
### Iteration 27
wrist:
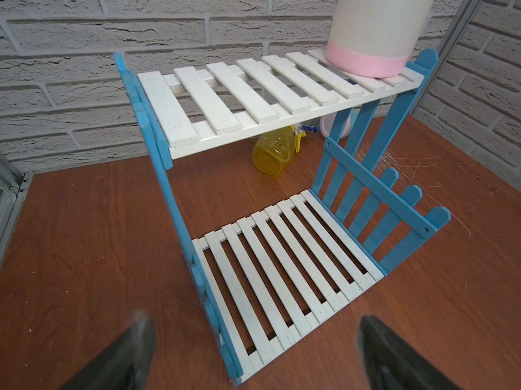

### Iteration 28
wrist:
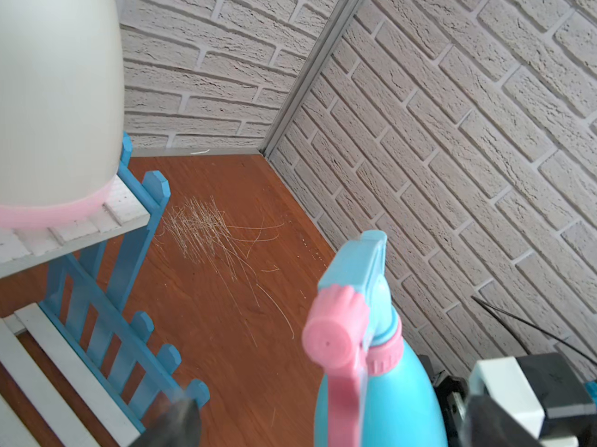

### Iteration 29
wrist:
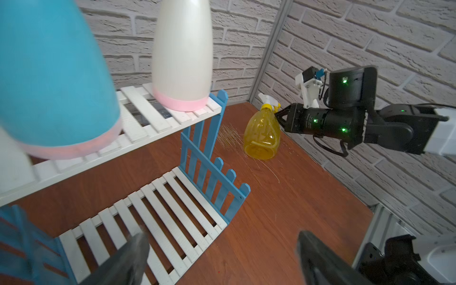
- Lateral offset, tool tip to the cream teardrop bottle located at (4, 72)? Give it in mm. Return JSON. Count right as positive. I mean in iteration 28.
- {"right_mm": -120}
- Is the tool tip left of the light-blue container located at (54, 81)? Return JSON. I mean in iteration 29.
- {"estimate": false}
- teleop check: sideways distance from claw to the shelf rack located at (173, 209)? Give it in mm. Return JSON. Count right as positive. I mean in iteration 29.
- {"right_mm": -128}
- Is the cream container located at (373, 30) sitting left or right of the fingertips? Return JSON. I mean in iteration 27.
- {"estimate": "right"}
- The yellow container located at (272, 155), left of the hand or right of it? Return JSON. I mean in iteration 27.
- {"estimate": "right"}
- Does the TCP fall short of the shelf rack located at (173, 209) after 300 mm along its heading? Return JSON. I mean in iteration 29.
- {"estimate": false}
